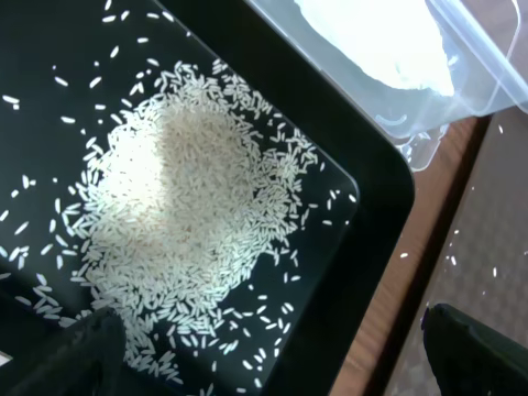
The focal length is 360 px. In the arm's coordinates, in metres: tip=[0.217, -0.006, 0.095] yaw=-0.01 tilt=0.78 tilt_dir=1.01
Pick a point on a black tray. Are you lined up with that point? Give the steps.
Black tray: pixel (22, 36)
Going straight down, the gripper lands at: (178, 295)
Error right in the image ≈ -0.081 m
Error up in the image ≈ 0.123 m
Image right, in the arm's axes = (cos(yaw), sin(yaw)) = (cos(-0.01), sin(-0.01)) = (1.000, -0.010)
Image up, in the arm's axes = (-sin(yaw), cos(yaw)) = (0.010, 1.000)
Move = error right * image right + error up * image up = -0.081 * (1.000, -0.010) + 0.123 * (0.010, 1.000) = (-0.080, 0.124) m
Target = tip + move = (0.217, -0.006) + (-0.080, 0.124) = (0.137, 0.118) m
Length of the move = sqrt((-0.080)^2 + 0.124^2) = 0.148 m
Lined up (within 0.02 m)? 0.148 >= 0.02, so no
